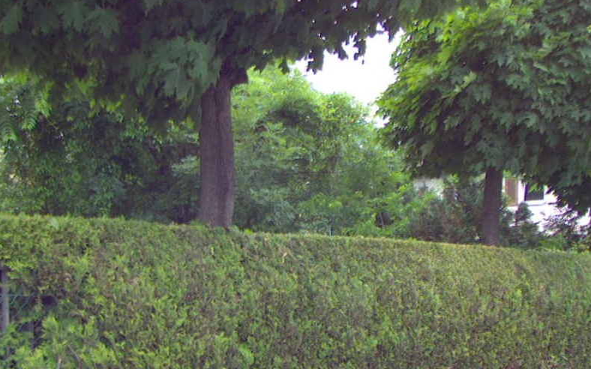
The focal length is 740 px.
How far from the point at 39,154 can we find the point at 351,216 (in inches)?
228

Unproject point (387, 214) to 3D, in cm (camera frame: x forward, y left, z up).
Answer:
(1479, -170, -58)

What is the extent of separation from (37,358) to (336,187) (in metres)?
9.89

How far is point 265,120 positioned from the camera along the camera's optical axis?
14293 mm

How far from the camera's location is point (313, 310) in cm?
496

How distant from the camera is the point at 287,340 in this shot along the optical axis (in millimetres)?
4756

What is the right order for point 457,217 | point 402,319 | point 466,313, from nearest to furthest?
point 402,319 < point 466,313 < point 457,217

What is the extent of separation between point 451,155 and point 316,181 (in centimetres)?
528

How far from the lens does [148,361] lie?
12.5ft

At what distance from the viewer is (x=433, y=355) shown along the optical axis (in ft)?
20.3

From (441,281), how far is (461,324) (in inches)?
17.9

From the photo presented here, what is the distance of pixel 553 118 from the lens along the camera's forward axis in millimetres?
7630

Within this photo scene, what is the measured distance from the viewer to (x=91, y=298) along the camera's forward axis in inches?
142

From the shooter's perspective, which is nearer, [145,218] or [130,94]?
[145,218]

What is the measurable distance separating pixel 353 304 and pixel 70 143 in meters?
7.92

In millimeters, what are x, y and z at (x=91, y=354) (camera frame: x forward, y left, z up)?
(3577, 1020, -813)

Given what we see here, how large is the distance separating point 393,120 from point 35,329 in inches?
236

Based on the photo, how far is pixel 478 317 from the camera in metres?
6.73

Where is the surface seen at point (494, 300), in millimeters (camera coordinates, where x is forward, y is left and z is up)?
(7036, -1765, -1022)

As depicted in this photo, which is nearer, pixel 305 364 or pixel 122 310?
pixel 122 310

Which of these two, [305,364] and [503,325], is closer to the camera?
[305,364]

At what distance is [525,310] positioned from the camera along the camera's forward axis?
24.6ft

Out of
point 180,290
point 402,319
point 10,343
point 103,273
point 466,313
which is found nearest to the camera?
point 10,343
